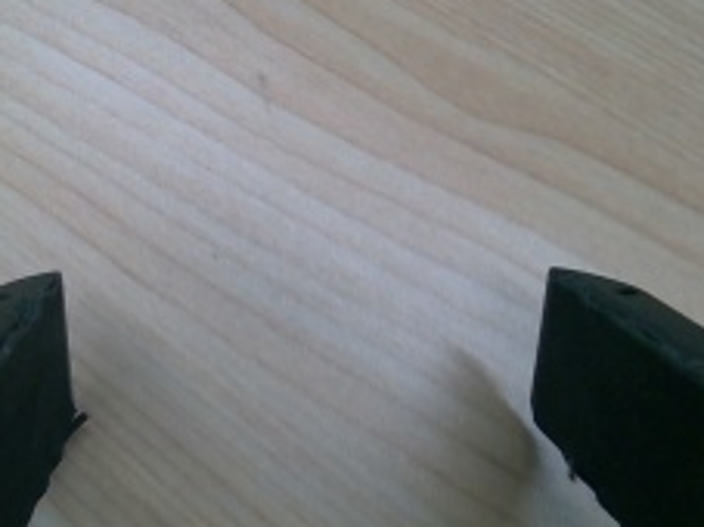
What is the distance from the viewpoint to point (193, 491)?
99 millimetres

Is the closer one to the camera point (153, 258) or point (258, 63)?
point (153, 258)

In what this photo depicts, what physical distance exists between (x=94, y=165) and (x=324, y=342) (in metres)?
0.052

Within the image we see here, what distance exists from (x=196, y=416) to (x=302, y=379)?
0.018 meters

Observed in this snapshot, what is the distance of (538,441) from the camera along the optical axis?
0.374ft

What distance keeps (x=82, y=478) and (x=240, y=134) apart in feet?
0.221

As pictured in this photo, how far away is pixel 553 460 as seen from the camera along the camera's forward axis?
0.113m

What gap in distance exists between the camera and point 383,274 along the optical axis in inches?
4.74

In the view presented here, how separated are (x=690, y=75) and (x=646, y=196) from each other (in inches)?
1.37

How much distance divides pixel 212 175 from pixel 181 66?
0.085 ft

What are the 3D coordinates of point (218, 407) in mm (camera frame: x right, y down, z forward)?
(-21, 23, 105)

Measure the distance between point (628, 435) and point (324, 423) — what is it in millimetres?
45

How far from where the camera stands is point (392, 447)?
0.108m

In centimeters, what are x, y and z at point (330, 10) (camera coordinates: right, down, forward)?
(-0.5, -5.4, 14.4)

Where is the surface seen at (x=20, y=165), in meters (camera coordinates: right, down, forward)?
(-0.060, -0.018, 0.115)

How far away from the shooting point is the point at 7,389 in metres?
0.066

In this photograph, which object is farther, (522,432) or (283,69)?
(283,69)

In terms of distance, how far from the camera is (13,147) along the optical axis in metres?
0.116

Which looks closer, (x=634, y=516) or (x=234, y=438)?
(x=634, y=516)

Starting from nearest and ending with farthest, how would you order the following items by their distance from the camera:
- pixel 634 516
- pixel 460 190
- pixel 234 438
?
pixel 634 516, pixel 234 438, pixel 460 190

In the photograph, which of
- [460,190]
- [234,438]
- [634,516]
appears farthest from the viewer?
[460,190]

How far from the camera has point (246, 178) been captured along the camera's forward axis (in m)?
0.123

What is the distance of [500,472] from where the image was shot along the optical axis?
0.362 feet
